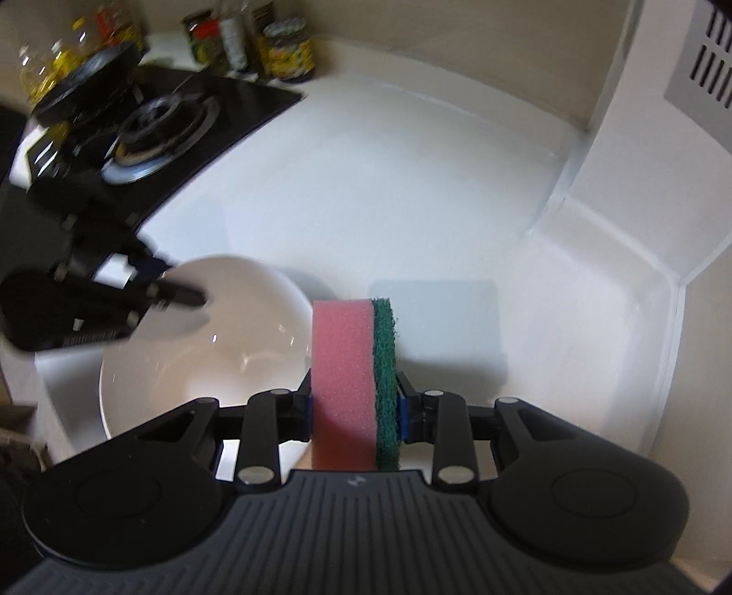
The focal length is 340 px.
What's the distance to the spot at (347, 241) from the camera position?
~31.2 cm

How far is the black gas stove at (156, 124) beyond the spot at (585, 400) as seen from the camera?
~13.7 cm

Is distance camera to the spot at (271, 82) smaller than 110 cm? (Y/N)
Y

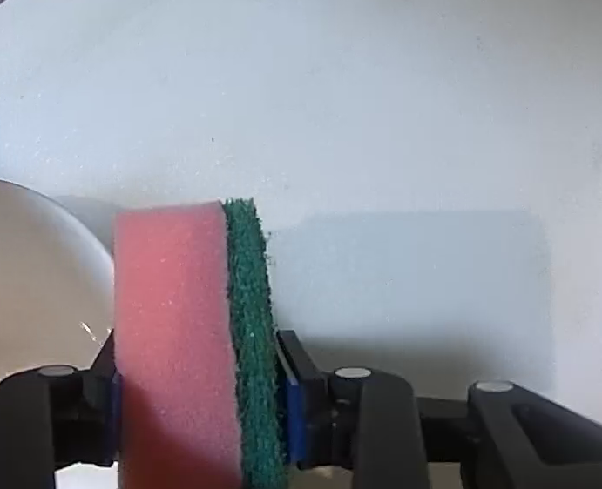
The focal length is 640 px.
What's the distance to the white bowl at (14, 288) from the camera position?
~19.6 cm

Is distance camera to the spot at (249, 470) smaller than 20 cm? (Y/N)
Y

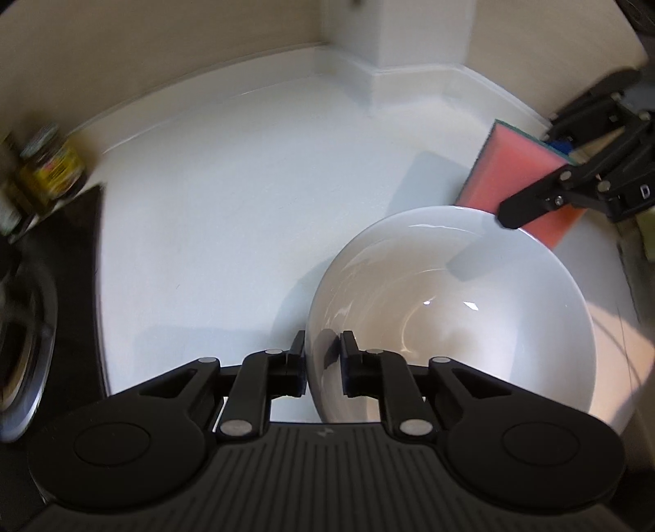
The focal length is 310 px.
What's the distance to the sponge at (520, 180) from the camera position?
~16.1 cm

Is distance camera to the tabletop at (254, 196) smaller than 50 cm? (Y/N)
Y

